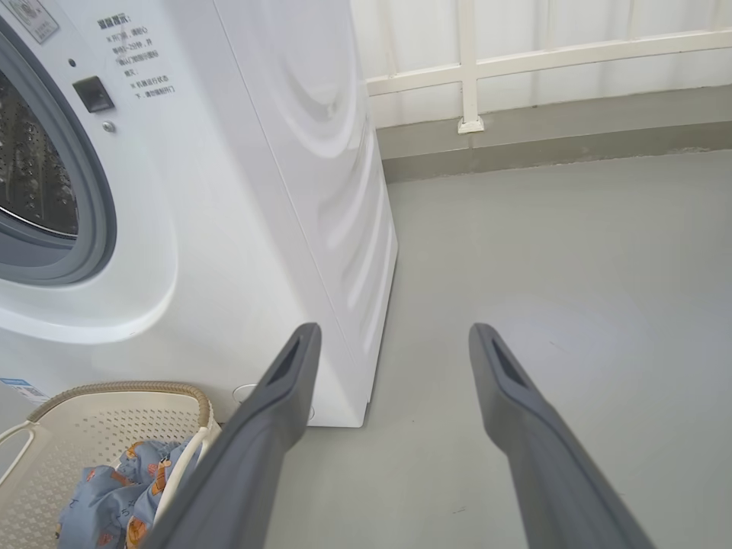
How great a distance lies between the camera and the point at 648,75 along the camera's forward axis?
3.241 ft

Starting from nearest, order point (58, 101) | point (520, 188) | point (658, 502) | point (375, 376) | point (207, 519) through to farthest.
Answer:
point (207, 519) → point (58, 101) → point (658, 502) → point (375, 376) → point (520, 188)

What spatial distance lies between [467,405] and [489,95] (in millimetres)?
956

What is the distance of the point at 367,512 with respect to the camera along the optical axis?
43.9 cm

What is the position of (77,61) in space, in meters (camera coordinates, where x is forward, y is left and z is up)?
(0.249, 0.191, 0.141)

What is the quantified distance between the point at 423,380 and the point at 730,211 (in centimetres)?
68.8

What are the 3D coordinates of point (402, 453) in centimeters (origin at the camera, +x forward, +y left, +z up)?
(48.1, -4.8, -22.8)

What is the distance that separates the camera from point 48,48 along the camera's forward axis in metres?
0.247

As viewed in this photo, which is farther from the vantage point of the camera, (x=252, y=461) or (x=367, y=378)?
(x=367, y=378)

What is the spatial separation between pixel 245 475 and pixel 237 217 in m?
0.257

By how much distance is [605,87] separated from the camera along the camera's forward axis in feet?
3.390

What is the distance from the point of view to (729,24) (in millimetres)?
801

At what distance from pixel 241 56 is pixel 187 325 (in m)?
0.265

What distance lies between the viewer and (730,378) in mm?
448

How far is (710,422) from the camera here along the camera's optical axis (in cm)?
41.7

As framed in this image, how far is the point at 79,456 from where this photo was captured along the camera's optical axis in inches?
20.89

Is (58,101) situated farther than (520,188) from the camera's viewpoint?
No
